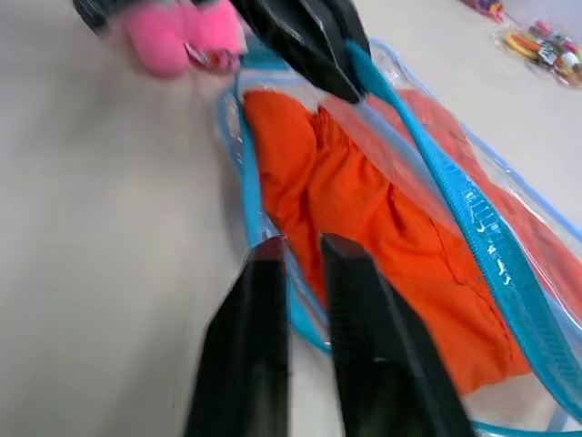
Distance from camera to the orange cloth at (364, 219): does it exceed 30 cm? no
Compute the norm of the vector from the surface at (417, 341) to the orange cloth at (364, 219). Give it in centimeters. 11.4
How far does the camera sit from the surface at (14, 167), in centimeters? 17.5
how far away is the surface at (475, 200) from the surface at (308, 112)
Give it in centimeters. 13.3
